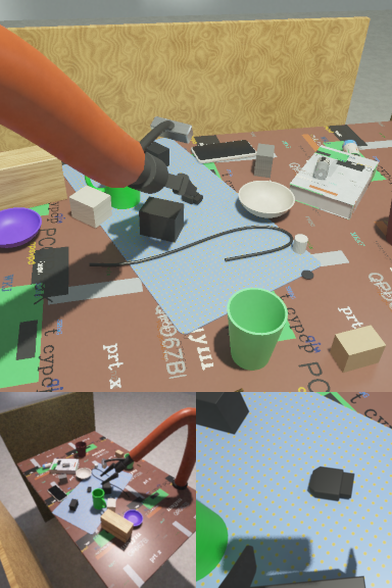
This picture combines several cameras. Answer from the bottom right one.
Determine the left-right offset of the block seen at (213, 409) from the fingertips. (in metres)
0.113 m to the left

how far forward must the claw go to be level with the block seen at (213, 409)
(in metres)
approximately 0.140 m

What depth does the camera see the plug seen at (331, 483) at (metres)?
approximately 0.196 m

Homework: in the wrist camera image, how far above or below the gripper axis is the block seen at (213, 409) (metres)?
0.056 m up

